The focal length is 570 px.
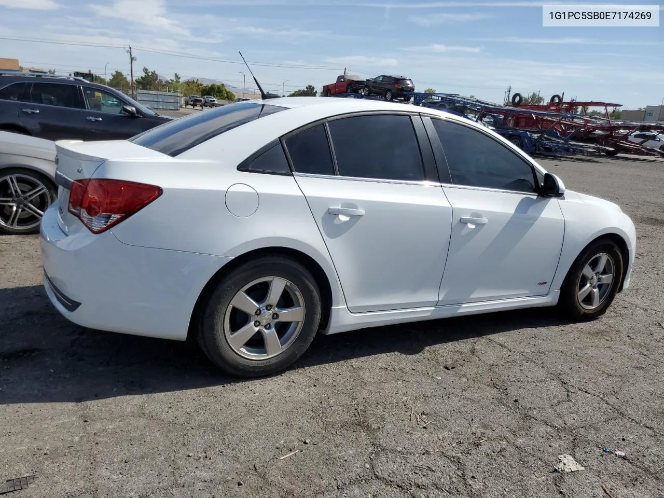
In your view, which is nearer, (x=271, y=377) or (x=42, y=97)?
(x=271, y=377)

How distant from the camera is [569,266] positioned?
15.1ft

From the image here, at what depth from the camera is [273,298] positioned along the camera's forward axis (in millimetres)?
3330

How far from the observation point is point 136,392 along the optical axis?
3217 millimetres

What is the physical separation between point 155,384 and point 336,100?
2152 millimetres

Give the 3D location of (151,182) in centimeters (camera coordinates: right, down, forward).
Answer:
(-95, -35, 300)

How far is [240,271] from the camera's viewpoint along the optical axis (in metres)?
3.18

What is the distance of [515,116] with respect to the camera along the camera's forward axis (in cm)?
2672

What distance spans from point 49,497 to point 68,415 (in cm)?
63

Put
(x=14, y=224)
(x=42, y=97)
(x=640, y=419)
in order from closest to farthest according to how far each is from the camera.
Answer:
(x=640, y=419)
(x=14, y=224)
(x=42, y=97)

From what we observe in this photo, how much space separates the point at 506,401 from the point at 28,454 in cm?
256

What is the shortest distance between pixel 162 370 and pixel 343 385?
1.11 metres

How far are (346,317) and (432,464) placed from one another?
113 centimetres

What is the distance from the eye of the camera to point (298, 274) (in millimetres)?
3355

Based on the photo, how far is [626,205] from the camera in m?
12.0

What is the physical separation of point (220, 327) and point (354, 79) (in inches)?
1223

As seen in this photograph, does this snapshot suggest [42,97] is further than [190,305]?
Yes

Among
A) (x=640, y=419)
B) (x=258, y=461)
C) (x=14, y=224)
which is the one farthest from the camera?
(x=14, y=224)

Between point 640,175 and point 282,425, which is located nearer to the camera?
point 282,425

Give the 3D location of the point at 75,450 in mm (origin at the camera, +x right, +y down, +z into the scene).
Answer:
(-1192, 934, 2660)

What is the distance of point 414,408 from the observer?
3271 millimetres

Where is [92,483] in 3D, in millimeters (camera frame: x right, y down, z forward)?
(-1023, 1001, 2441)

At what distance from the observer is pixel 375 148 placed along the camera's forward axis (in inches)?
148
